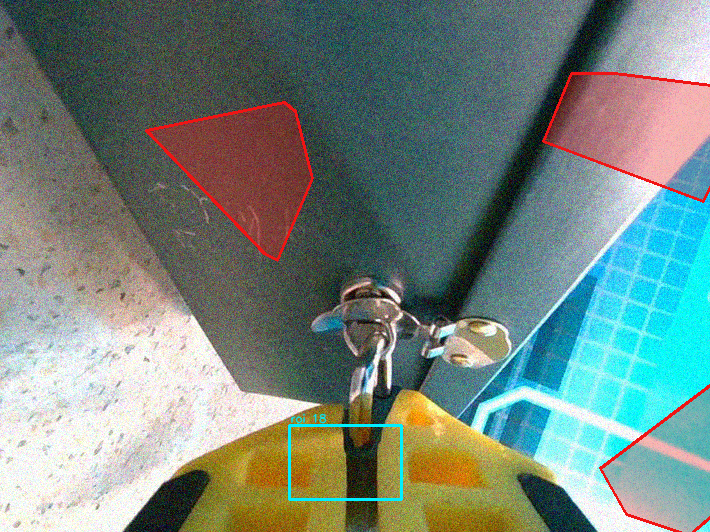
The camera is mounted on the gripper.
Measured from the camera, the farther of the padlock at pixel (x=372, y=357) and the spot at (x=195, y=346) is the spot at (x=195, y=346).
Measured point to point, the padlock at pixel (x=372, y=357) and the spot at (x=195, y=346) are 0.114 metres apart.
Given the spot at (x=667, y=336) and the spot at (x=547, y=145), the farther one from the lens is the spot at (x=667, y=336).
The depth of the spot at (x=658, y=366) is 0.599 metres.
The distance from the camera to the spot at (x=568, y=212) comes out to 0.064 metres.
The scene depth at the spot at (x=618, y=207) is 0.061 metres.
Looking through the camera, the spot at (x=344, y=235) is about 0.081 metres away.
